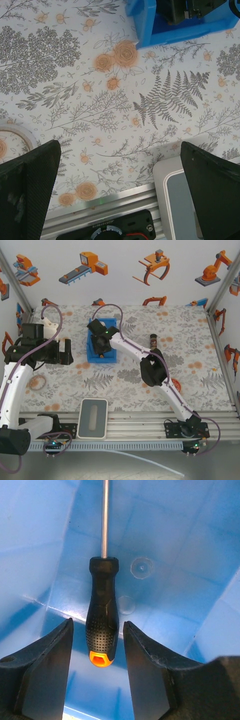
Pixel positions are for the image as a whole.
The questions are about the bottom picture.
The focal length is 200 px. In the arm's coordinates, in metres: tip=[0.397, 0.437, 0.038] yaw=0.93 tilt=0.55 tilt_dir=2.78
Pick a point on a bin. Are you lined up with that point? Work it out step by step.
Bin: at (4, 555)
Spot straight below the gripper: (97, 624)
Gap right in the picture ~ -0.032 m
Gap up in the picture ~ 0.057 m
Picture right, in the arm's axes = (cos(yaw), sin(yaw)) = (cos(0.93), sin(0.93)) = (0.598, 0.802)
Picture up, in the arm's axes = (-sin(yaw), cos(yaw)) = (-0.802, 0.598)
Move = gap right * picture right + gap up * picture up = -0.032 * (0.598, 0.802) + 0.057 * (-0.802, 0.598) = (-0.065, 0.008) m
New position = tip + move = (0.397, 0.437) + (-0.065, 0.008) = (0.332, 0.445) m
Length of the move = sqrt((-0.065)**2 + 0.008**2) = 0.065 m
Lined up (within 0.02 m)? 0.065 >= 0.02, so no
